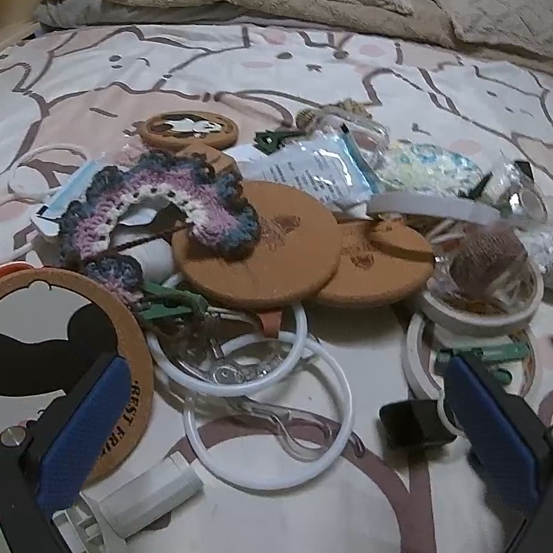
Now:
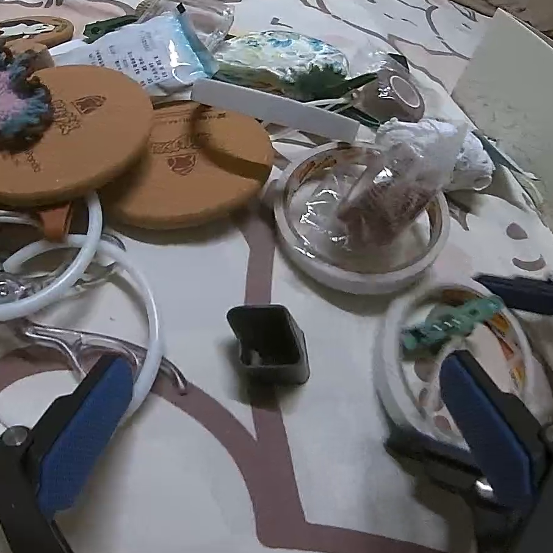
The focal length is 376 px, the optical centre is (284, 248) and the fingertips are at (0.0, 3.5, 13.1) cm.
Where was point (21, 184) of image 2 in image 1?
[242, 290]
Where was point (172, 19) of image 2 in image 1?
[338, 139]
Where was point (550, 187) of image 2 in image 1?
out of view
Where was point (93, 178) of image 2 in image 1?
[301, 292]
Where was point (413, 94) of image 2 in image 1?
[538, 205]
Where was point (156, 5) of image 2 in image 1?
[318, 118]
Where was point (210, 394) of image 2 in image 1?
[380, 457]
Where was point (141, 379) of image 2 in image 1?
[334, 446]
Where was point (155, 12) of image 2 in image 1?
[319, 126]
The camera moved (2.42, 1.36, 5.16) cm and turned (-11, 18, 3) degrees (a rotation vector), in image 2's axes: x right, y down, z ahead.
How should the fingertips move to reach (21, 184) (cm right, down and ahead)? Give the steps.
Same point in image 1: (242, 290)
Lens distortion: too large to triangulate
Estimated depth ≈ 11.6 cm
Right of the camera ≈ -10.0 cm
Down from the camera ≈ -2.5 cm
From the fingertips = (right, down, depth) - fingertips = (-10.0, -2.5, 11.6) - (0.0, 3.5, 13.1) = (-10.0, -6.0, -1.5) cm
If I closed now, would that point be between the fingertips? no
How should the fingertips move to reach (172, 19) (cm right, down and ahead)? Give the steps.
Same point in image 1: (338, 139)
Lens distortion: too large to triangulate
Estimated depth ≈ 19.7 cm
Right of the camera ≈ -7.1 cm
Down from the camera ≈ -14.5 cm
From the fingertips = (right, down, depth) - fingertips = (-7.1, -14.5, 19.7) - (0.0, 3.5, 13.1) = (-7.1, -18.0, 6.6) cm
If I closed now, would that point be between the fingertips? no
